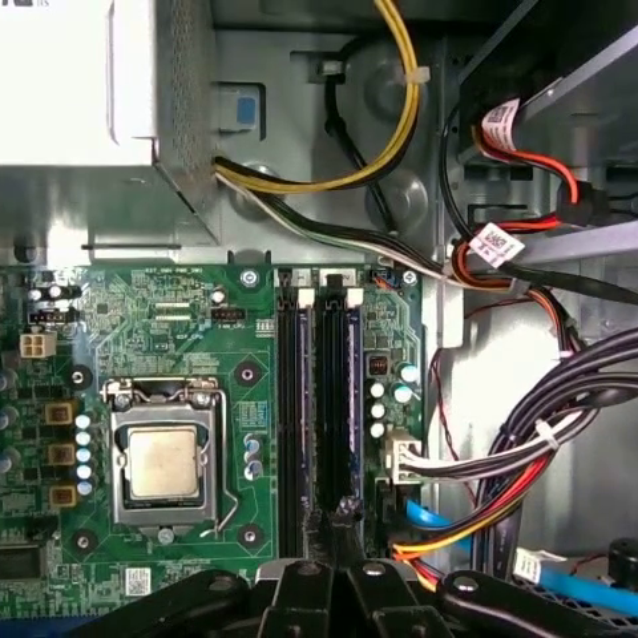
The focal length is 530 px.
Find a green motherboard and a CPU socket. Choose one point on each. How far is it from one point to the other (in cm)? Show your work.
Green motherboard: pixel (27, 375), depth ≈ 23.3 cm
CPU socket: pixel (169, 422), depth ≈ 23.4 cm
Offset in the image plane ≈ 6.7 cm
Depth offset = 23.4 - 23.3 = 0.1 cm
Total distance = √(offset in the image plane² + depth offset²) = √(6.7² + 0.1²) = 6.7 cm
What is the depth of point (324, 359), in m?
0.236
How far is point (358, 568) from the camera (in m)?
0.108
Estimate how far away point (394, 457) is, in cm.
22.6
